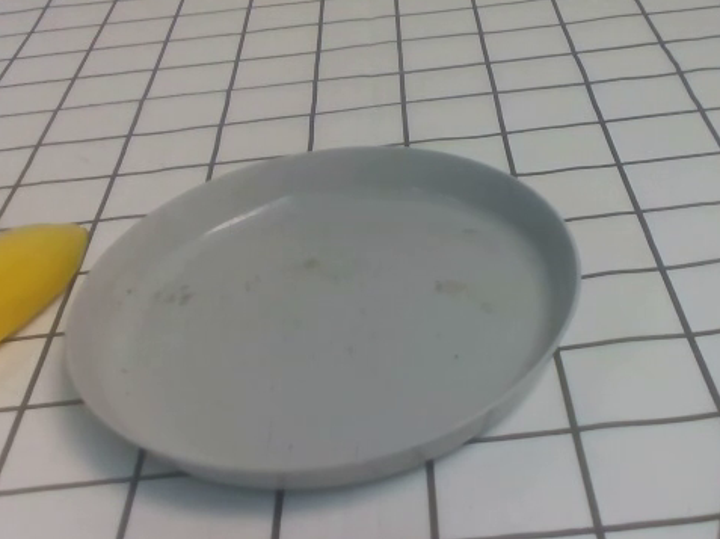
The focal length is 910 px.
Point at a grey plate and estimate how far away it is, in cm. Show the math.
Pixel: (331, 311)
Edge pixels: (66, 365), (579, 274)
Span in the image = sqrt((579 - 66)^2 + (365 - 274)^2) = 521 px
True span: about 19.0 cm
Depth = focal length * true span / span in the image = 910 * 19.0 / 521 = 33.2 cm
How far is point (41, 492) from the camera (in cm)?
30.6
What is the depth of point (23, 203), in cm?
44.0
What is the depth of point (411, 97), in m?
0.486
